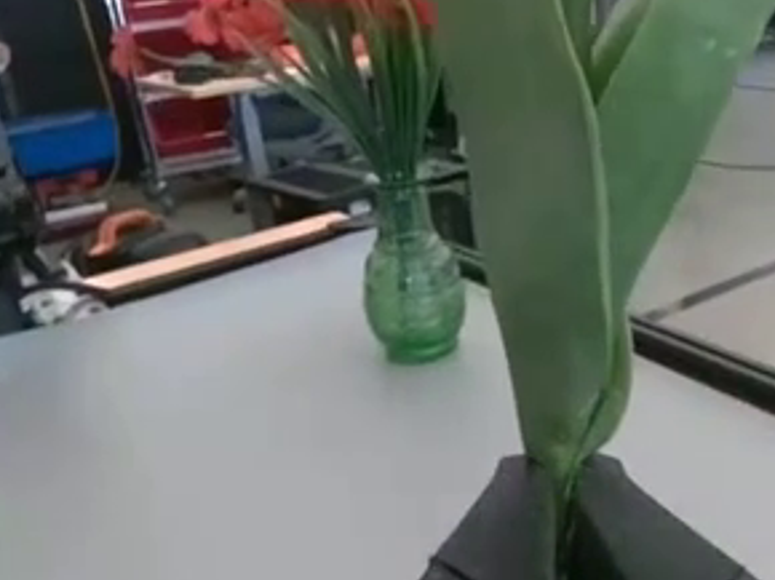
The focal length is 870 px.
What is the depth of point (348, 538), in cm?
44.9
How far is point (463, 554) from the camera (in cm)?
7.6
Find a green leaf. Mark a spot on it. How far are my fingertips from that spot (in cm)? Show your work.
Where the fingertips would meet: pixel (570, 485), depth: about 10.9 cm
Green leaf: pixel (501, 38), depth: about 9.4 cm
Forward = object depth - fingertip depth = 9.4 - 10.9 = -1.5 cm
Right of the fingertips: about -0.9 cm
Down from the fingertips: about -5.1 cm
Straight-line distance = sqrt(forward^2 + right^2 + down^2) = sqrt((-1.5)^2 + (-0.9)^2 + (-5.1)^2) = 5.4 cm
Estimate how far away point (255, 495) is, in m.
0.490
